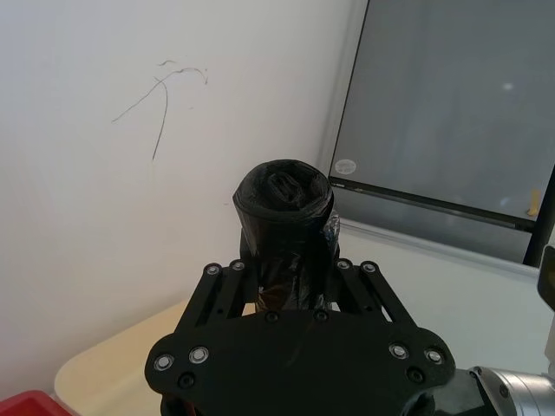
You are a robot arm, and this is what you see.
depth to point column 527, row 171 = 42 in
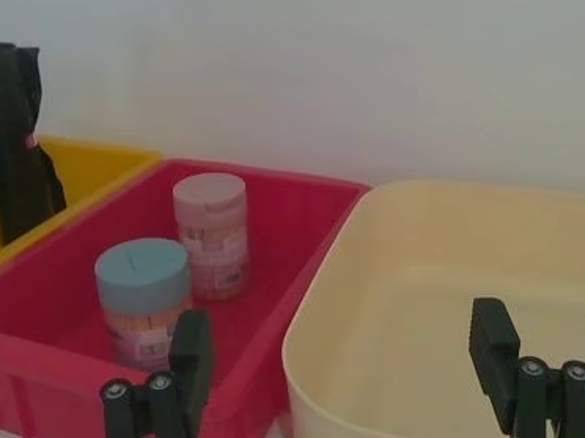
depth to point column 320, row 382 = 13 in
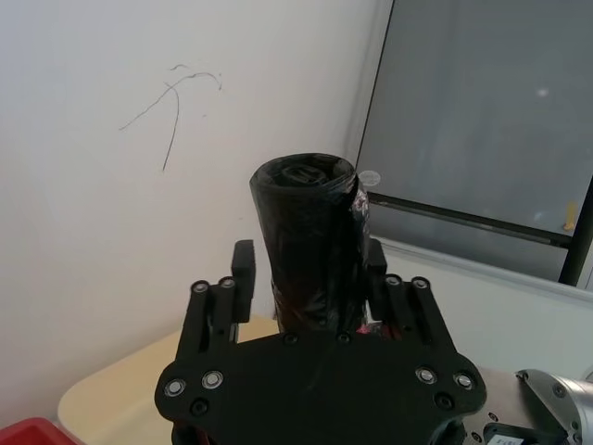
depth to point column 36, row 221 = 14 in
